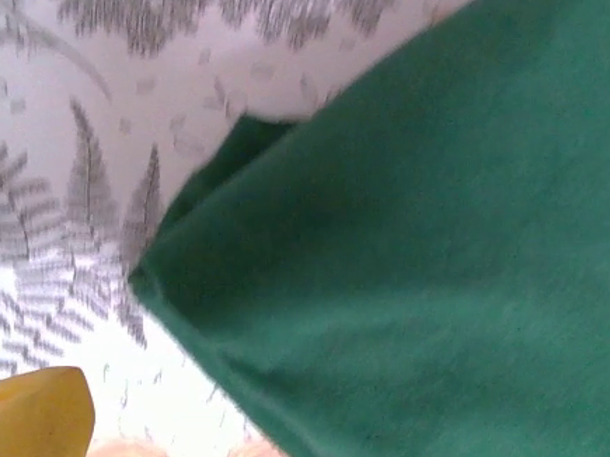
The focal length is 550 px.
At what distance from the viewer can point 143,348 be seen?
0.568ft

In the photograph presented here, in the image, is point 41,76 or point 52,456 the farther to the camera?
point 41,76

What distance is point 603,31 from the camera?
171 millimetres

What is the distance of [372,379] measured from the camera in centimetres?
16.5

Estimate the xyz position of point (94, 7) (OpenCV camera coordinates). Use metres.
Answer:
(-0.068, -0.072, 0.177)

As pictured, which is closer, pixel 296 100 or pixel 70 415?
pixel 70 415

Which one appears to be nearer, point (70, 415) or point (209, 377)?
point (70, 415)

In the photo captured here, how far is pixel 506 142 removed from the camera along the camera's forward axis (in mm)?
166

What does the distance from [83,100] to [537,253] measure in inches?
5.98

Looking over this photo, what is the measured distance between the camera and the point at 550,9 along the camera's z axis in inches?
6.54

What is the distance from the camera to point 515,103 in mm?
165

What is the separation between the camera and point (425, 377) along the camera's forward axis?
0.167 metres

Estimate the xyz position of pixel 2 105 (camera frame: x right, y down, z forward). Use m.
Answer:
(-0.092, -0.037, 0.170)

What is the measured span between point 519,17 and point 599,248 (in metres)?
0.081

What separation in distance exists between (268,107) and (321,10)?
0.138 feet

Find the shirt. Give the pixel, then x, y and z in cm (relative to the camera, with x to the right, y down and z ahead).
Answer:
(501, 230), at (6.1, 0.1, 16.7)

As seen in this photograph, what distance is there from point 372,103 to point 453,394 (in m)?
0.093

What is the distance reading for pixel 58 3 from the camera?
0.175 meters
